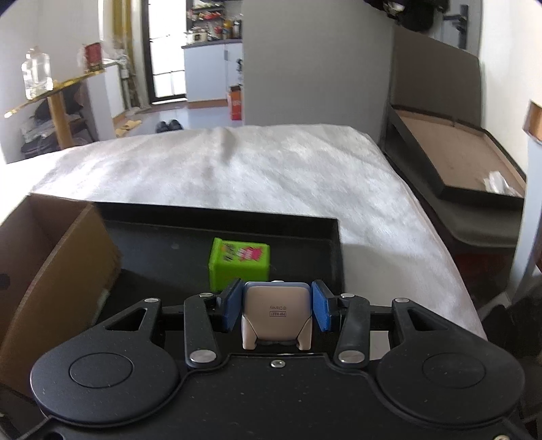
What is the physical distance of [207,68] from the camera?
2103 mm

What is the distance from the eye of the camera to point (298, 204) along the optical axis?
34.1cm

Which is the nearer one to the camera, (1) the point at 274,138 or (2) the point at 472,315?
(2) the point at 472,315

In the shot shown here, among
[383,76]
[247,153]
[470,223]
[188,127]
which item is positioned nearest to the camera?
[470,223]

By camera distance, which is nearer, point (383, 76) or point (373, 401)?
point (373, 401)

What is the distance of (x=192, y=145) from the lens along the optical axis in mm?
520

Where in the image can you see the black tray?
[217, 220]

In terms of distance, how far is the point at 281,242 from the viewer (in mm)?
275

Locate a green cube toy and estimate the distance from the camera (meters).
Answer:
(240,264), 0.197 meters

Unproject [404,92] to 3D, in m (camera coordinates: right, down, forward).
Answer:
(0.341, -0.350, 0.553)

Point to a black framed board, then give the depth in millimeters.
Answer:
(457,156), 465 millimeters

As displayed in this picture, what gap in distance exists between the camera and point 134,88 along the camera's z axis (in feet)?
7.819

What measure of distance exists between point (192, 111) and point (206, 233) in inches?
94.30

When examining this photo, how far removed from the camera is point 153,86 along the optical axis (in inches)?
99.74

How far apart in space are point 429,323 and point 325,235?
0.671ft

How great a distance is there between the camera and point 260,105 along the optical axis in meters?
1.342

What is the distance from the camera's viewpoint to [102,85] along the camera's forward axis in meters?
1.253

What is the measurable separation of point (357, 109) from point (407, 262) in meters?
1.363

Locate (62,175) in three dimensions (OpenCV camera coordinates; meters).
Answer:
(-0.539, -0.116, 0.453)

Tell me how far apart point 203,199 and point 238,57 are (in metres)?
2.304

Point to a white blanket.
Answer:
[271, 169]
